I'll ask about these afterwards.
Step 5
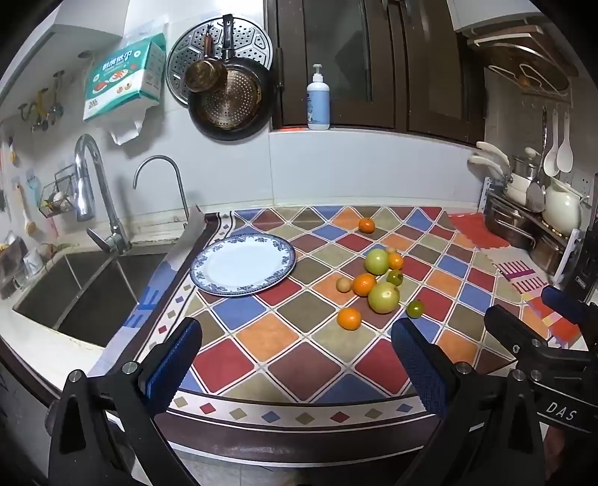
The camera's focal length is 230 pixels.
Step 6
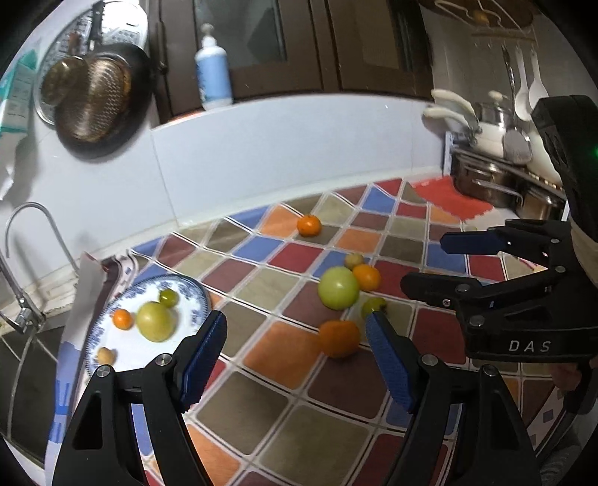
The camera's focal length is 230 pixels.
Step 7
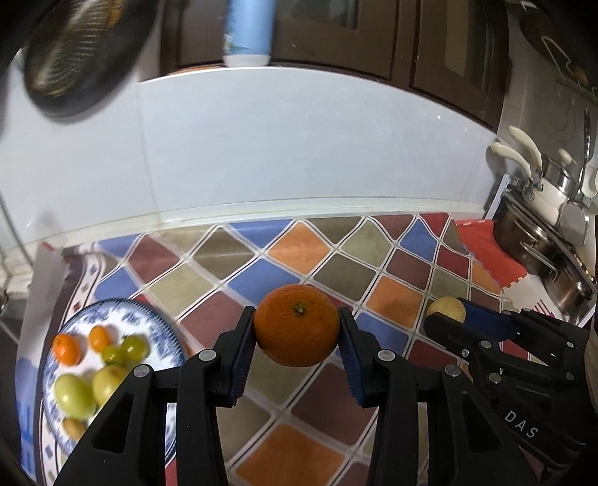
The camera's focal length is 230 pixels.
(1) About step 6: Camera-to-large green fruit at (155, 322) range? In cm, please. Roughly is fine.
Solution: From where the picture was taken, the large green fruit at (155, 322) is about 22 centimeters away.
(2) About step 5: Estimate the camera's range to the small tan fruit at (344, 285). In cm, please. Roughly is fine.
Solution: Measured from the camera, the small tan fruit at (344, 285) is 38 centimeters away.
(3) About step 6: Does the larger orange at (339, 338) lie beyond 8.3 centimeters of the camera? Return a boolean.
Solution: True
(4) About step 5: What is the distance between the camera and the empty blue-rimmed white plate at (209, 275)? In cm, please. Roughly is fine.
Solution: The empty blue-rimmed white plate at (209, 275) has a depth from the camera of 43 centimeters.
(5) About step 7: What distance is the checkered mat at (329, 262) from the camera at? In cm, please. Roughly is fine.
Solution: The checkered mat at (329, 262) is at a depth of 32 centimeters.
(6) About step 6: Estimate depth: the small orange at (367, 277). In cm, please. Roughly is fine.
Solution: Along the camera's viewing axis, the small orange at (367, 277) is 27 centimeters out.
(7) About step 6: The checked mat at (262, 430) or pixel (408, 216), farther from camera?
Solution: When the checked mat at (262, 430) and pixel (408, 216) are compared by camera distance, the farther is pixel (408, 216).
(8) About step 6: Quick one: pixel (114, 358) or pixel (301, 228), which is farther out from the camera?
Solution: Looking at pixel (301, 228) and pixel (114, 358), the one further back is pixel (301, 228).
